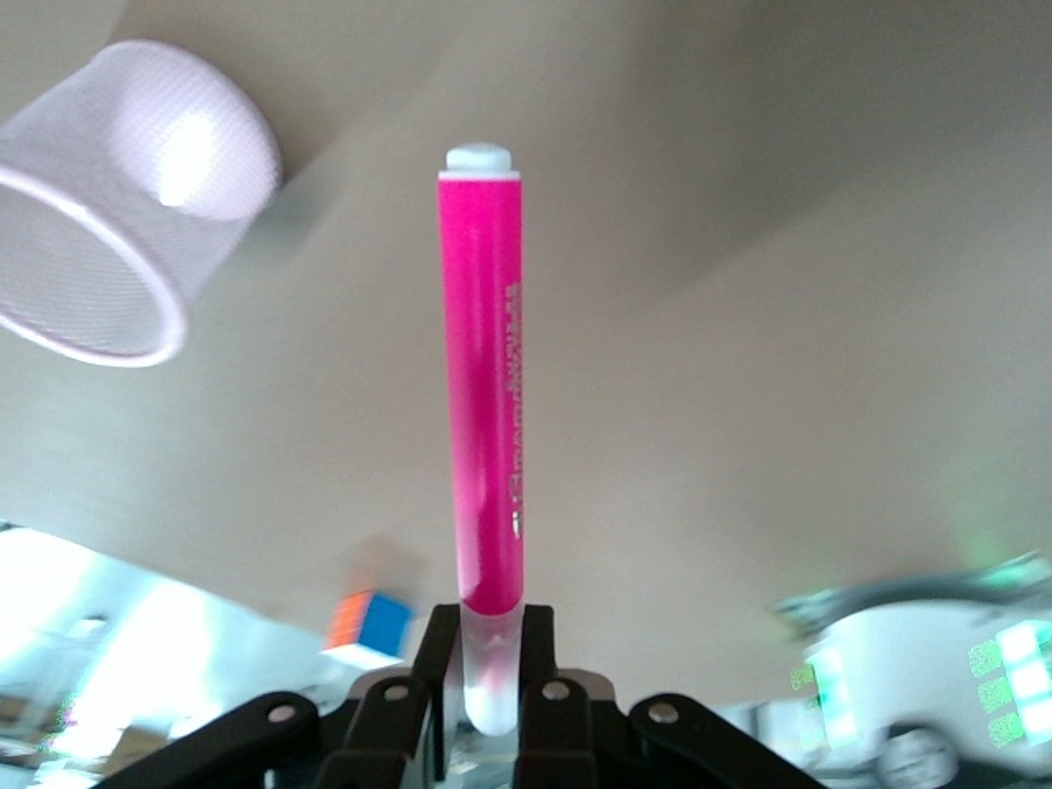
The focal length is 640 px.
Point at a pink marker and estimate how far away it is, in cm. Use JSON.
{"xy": [480, 188], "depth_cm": 11.1}
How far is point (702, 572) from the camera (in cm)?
55.0
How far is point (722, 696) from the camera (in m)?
0.86
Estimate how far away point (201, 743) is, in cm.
10.2
